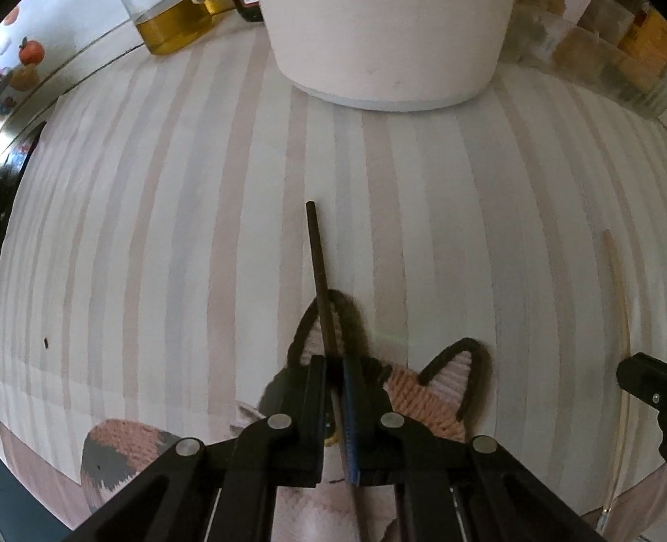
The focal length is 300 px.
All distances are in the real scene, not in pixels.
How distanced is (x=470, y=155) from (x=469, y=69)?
52 millimetres

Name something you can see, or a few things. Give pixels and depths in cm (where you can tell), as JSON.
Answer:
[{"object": "oil bottle", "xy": [166, 10]}, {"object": "large white pot", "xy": [389, 30]}, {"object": "dark brown chopstick", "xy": [318, 267], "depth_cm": 13.6}, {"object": "cat-shaped mat", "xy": [427, 392], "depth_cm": 12.0}]

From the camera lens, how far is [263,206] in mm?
149

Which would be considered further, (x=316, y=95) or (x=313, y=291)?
(x=316, y=95)

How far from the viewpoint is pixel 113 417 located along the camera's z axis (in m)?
0.131

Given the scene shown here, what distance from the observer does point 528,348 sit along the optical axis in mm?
118

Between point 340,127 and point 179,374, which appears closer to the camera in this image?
point 179,374

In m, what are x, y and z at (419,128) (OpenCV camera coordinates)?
(0.049, -0.082, 0.150)

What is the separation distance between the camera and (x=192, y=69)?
189mm

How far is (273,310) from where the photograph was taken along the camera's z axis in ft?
0.446

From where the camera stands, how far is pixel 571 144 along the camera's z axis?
0.454ft

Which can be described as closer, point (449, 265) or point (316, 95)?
point (449, 265)

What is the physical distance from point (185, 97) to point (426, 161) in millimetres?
183

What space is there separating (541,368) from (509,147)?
12.5 cm

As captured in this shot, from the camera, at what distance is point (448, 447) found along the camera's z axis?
0.067 m

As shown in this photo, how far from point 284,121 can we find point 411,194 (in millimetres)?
88

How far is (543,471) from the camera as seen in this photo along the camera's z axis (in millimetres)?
100

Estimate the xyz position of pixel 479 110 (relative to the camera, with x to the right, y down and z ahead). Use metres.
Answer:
(0.091, -0.101, 0.149)
